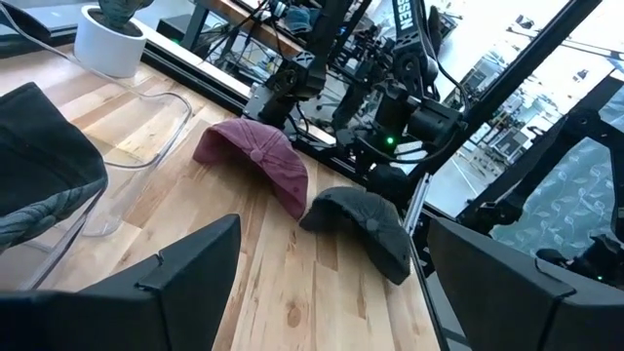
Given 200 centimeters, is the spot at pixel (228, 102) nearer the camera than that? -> Yes
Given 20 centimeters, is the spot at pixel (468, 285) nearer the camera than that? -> Yes
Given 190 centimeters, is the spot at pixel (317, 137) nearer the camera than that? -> Yes
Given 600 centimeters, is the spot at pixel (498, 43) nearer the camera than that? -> Yes
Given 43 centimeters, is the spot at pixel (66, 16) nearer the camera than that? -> No
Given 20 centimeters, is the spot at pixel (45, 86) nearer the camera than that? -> No
